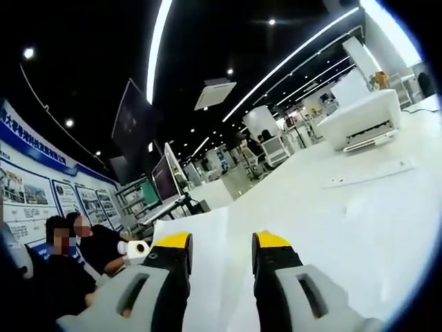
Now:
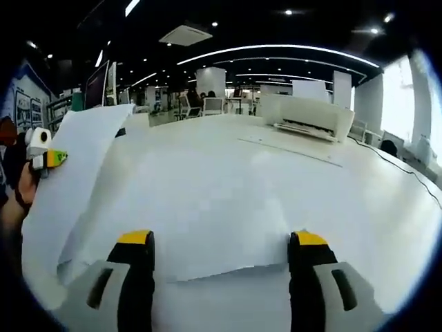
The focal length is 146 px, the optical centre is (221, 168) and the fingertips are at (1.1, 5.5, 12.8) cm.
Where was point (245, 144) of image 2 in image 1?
[333, 192]
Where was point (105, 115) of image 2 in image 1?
[204, 221]
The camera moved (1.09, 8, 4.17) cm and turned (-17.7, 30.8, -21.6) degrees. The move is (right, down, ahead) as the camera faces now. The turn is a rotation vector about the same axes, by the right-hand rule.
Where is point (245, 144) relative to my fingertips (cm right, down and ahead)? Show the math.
Match in image 1: (333, 192)
Lens distortion: too large to triangulate
Depth ≈ 35.4 cm
Right of the camera = (x - centre x) × depth / focal length = (245 - 221) × 35.4 / 146 = 5.8 cm
Down from the camera = (y - centre y) × depth / focal length = (144 - 168) × 35.4 / 146 = -5.8 cm
From the fingertips = (right, down, depth) - fingertips = (5.8, -5.8, 35.4) - (1.1, 5.5, 12.8) = (4.7, -11.3, 22.6) cm
Between the fingers? no
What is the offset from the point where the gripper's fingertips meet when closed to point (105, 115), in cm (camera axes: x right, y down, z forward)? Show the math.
Match in image 1: (204, 221)
Lens distortion: too large to triangulate
Depth ≈ 17.2 cm
Right of the camera ≈ -19.1 cm
Down from the camera ≈ -8.6 cm
From the fingertips = (right, down, depth) - fingertips = (-19.1, -8.6, 17.2) - (1.1, 5.5, 12.8) = (-20.2, -14.1, 4.4) cm
Between the fingers? no
